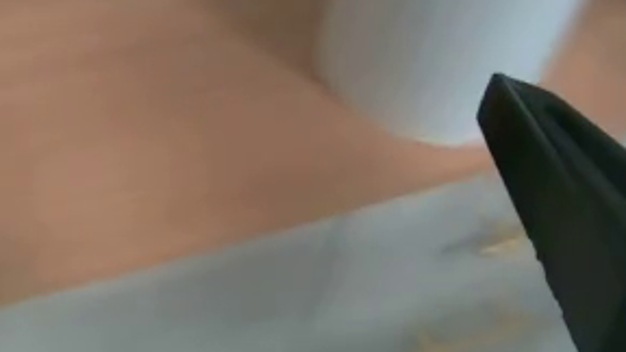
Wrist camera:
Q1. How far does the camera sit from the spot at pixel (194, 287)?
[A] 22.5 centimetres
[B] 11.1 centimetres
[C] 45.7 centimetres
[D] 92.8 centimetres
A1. C

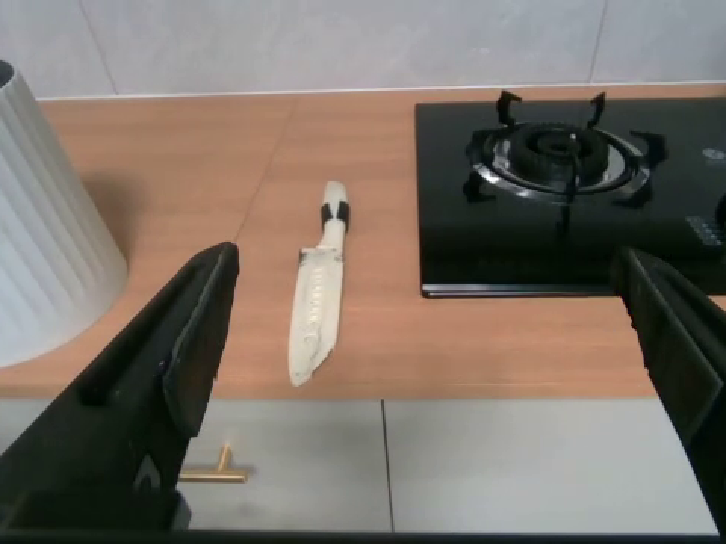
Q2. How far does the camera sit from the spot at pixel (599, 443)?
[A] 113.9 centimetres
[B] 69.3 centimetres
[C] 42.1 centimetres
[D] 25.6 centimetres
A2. C

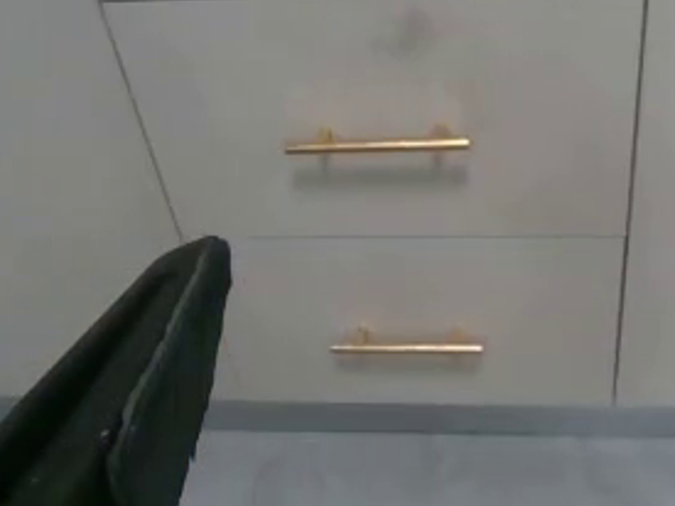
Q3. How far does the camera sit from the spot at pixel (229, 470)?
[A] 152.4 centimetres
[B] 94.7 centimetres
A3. B

